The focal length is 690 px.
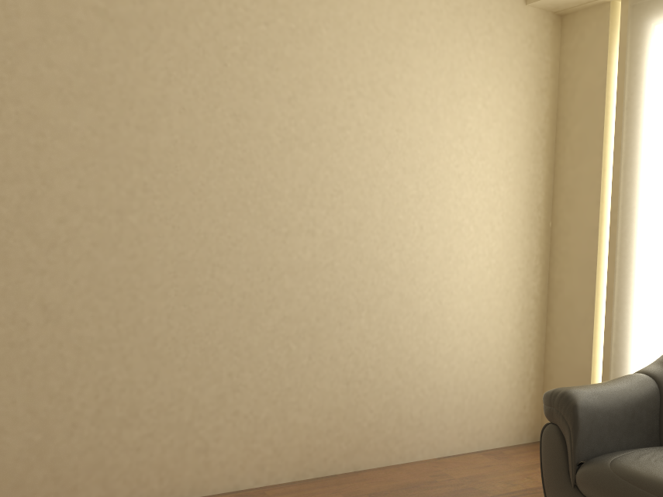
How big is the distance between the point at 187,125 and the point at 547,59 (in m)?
2.29

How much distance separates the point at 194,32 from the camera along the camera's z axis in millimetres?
3026

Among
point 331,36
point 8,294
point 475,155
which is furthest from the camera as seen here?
point 475,155

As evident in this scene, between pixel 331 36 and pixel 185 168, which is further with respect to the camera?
pixel 331 36

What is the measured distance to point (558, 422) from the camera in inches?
110

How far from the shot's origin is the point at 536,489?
346 cm

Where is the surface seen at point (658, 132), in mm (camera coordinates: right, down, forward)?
(1694, -603, 3560)

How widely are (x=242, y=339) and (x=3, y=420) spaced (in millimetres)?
1043

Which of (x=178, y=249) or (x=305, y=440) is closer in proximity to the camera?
(x=178, y=249)

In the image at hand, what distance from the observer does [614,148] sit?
150 inches

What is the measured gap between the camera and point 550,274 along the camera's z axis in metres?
4.19

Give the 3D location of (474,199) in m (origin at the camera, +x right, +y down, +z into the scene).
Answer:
(0.81, -0.28, 3.89)

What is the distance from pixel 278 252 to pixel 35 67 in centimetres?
132

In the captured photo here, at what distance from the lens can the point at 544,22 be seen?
4.08 m

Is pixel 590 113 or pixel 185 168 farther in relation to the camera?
pixel 590 113

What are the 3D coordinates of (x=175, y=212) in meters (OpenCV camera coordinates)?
(-0.69, -0.16, 3.03)

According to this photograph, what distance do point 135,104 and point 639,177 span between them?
2.59 meters

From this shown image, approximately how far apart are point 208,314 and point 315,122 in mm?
1059

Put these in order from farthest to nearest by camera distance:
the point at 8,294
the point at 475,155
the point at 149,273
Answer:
the point at 475,155 → the point at 149,273 → the point at 8,294

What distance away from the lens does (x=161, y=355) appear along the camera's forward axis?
3.04 m

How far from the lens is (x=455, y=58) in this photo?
3.76 meters

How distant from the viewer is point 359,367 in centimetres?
356

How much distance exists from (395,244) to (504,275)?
80 cm
